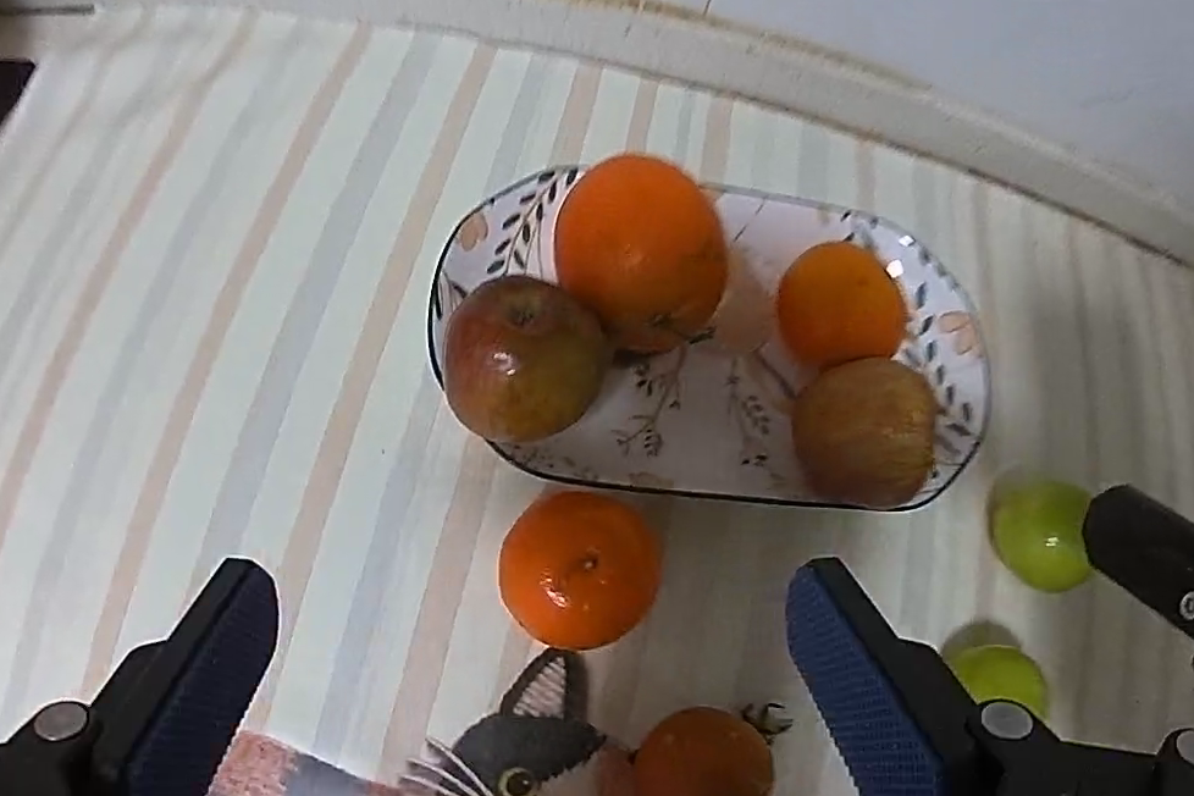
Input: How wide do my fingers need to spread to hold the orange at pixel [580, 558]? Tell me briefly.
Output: roughly 6 centimetres
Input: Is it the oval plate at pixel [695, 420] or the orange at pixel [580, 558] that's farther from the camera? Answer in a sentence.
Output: The oval plate is further.
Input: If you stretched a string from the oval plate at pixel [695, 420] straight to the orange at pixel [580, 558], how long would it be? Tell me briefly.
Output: roughly 10 centimetres
